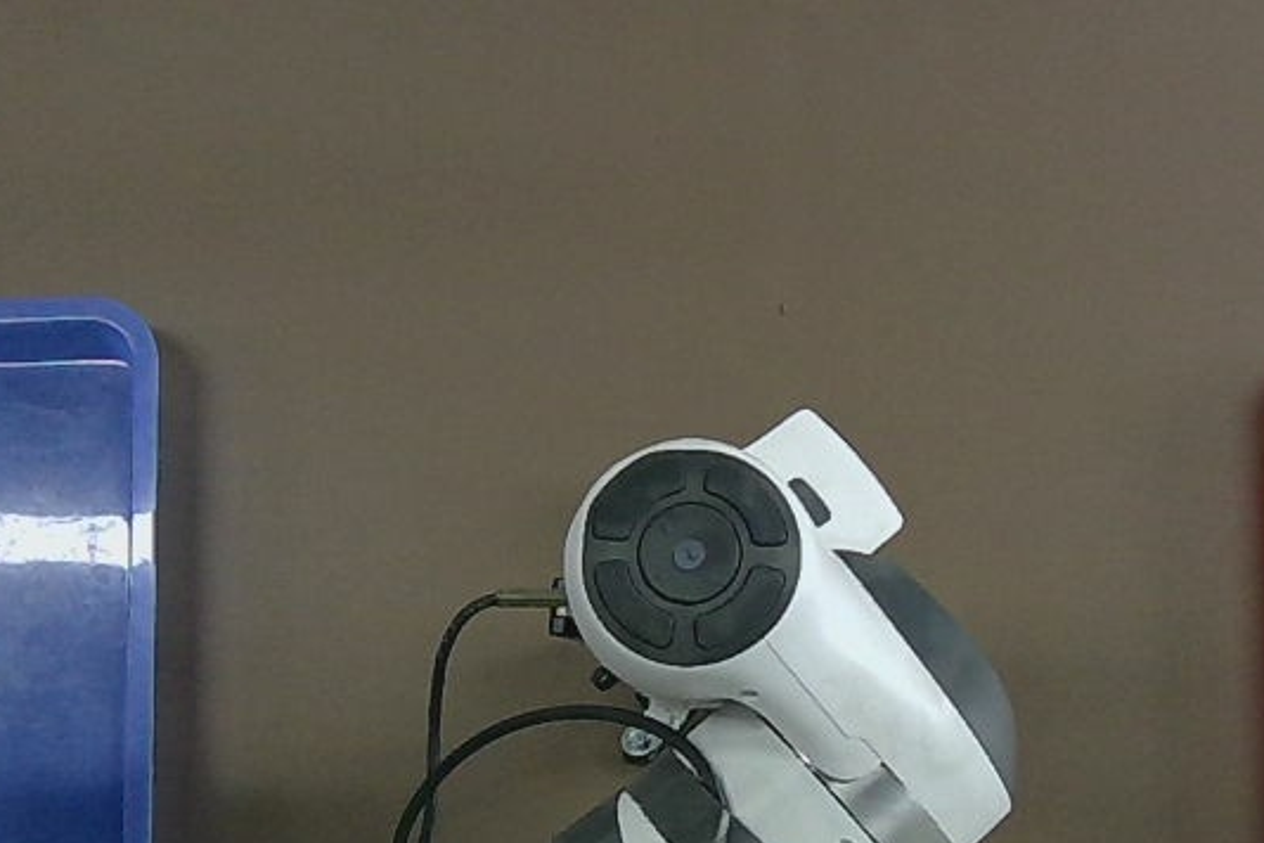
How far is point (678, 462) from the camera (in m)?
0.50
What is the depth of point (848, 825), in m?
0.53
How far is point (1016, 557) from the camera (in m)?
0.87
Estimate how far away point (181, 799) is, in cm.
84.7
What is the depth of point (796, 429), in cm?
65.0
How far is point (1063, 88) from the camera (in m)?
0.89
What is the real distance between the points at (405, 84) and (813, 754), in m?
0.55
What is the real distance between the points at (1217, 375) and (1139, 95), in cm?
16.1
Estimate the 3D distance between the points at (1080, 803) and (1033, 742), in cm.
4.0
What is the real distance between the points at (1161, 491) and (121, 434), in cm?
55.6
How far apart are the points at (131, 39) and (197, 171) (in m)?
0.08
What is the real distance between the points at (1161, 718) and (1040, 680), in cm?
6.6
